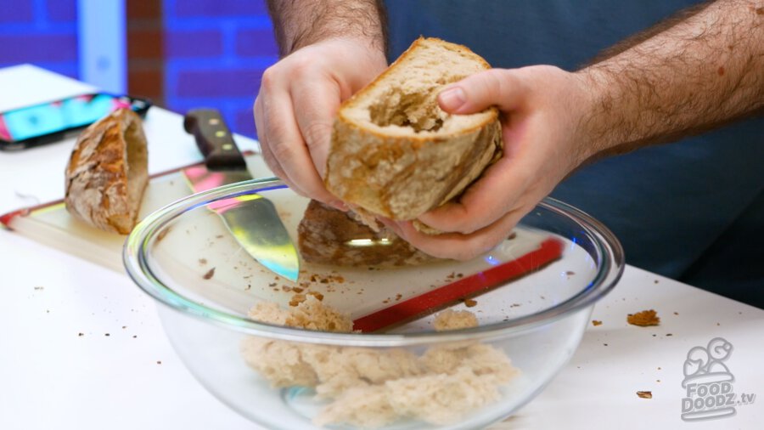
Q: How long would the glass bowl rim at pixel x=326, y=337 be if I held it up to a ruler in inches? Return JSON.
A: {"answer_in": 11.7}
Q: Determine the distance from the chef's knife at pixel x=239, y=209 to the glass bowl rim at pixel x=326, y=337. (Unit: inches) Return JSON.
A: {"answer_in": 10.3}
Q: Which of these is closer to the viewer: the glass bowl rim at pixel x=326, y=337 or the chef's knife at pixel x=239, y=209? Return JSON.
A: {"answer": "glass bowl rim"}
